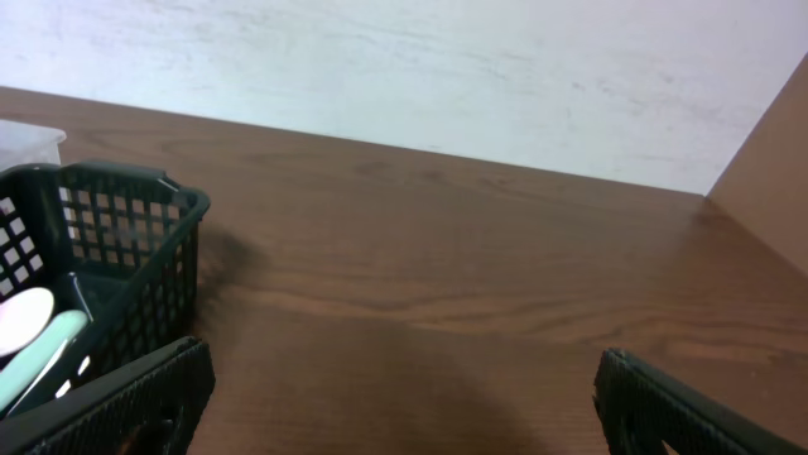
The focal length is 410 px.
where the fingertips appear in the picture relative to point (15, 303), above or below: Below.
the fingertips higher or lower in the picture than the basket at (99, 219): Lower.
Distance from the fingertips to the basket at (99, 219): 287 millimetres.
